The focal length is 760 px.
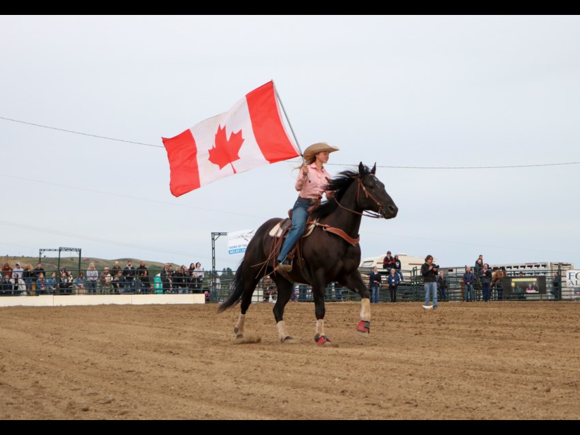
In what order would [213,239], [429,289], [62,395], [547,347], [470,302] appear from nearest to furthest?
1. [62,395]
2. [547,347]
3. [429,289]
4. [470,302]
5. [213,239]

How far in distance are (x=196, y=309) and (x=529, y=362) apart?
55.1 ft

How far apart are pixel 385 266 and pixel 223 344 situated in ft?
70.1

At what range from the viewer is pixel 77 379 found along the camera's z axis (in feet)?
24.5

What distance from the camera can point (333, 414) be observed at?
213 inches

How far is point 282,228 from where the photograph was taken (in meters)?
11.5

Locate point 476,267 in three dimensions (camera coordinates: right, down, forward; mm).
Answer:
(8347, 2239, 34051)

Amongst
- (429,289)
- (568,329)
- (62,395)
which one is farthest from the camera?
(429,289)

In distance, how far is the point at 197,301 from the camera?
32.6 metres

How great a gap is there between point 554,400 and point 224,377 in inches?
122

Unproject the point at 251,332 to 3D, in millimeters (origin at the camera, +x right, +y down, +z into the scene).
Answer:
(-707, 2092, 13932)

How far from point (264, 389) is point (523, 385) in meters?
2.26

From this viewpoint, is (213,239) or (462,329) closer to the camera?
(462,329)

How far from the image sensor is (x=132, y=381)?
286 inches

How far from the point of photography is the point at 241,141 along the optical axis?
1370 cm

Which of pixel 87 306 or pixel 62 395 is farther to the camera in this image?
pixel 87 306

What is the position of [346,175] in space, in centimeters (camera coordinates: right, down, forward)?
(83, -62, 1122)

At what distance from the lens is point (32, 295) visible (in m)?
30.1

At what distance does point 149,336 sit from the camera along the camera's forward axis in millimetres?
12742

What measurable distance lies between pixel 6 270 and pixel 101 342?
20375 millimetres

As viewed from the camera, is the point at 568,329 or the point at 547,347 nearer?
the point at 547,347

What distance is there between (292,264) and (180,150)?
3959mm

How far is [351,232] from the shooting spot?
10.9m
